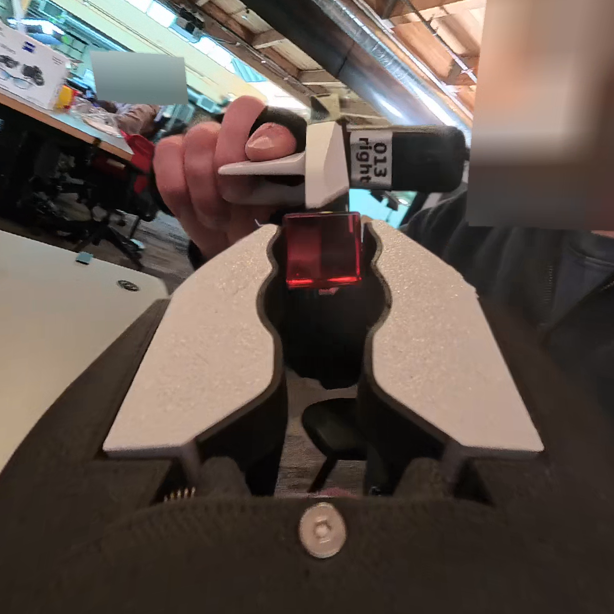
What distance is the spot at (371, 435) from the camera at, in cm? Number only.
8.0
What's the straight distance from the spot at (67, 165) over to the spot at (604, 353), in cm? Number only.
337.6
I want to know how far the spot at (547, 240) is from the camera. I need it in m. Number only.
0.340
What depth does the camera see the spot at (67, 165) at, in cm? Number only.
281.1
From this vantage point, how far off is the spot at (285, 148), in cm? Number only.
18.3
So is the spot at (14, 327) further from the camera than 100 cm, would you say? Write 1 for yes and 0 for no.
0
